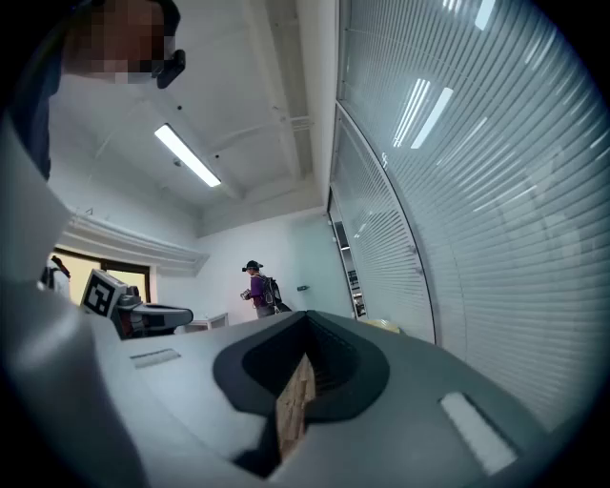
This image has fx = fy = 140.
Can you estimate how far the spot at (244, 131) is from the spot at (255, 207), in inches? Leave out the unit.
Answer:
68.8
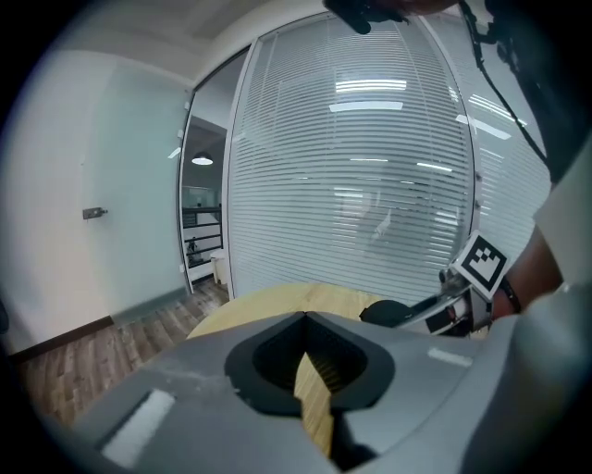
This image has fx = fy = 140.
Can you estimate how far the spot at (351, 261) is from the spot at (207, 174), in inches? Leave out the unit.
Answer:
106.1
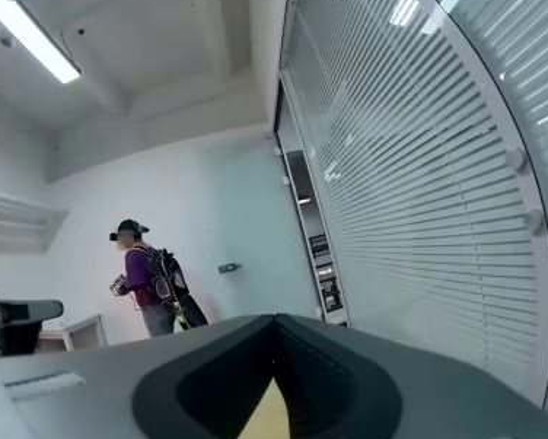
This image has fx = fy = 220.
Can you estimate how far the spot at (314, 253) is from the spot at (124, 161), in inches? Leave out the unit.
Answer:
101.5
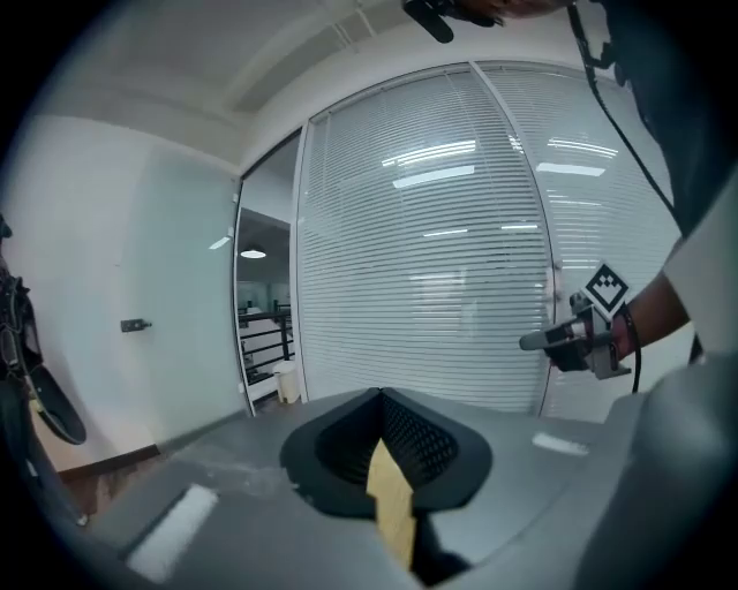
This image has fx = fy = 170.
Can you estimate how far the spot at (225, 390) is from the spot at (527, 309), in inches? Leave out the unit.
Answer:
84.3
